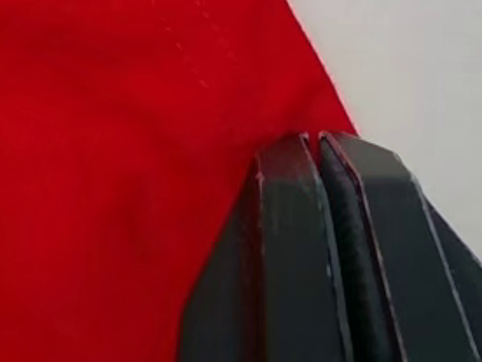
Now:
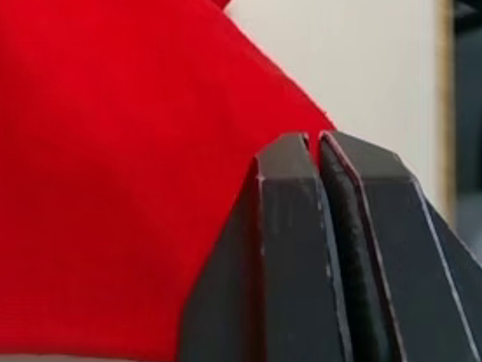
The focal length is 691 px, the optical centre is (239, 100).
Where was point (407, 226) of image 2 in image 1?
on the gripper
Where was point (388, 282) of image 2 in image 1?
on the gripper
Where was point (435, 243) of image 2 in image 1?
on the gripper
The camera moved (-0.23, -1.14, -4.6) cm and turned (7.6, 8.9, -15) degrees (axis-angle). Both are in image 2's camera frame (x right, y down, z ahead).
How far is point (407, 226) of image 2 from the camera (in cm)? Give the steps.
Match in image 1: it moves with the camera, so can't triangulate
Depth ≈ 6.9 cm
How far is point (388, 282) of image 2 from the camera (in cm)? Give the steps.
Match in image 1: it moves with the camera, so can't triangulate
Depth ≈ 6.2 cm
